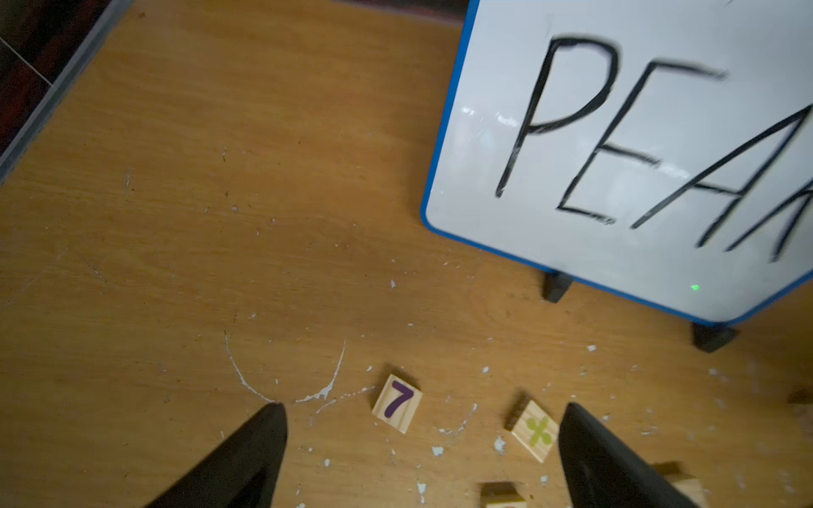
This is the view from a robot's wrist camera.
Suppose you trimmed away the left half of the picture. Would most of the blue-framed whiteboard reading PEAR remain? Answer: yes
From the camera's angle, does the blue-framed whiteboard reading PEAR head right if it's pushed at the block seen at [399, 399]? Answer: no
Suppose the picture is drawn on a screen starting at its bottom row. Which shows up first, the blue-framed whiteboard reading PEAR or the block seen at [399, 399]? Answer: the block
